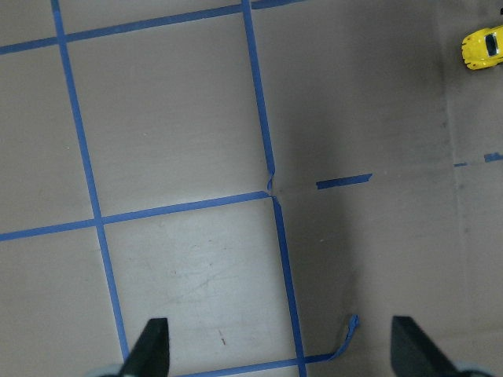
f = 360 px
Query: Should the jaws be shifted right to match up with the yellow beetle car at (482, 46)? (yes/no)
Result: yes
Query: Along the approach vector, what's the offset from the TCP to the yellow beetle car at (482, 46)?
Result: around 290 millimetres
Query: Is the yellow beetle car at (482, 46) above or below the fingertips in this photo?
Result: above
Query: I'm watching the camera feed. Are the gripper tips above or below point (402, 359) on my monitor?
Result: above
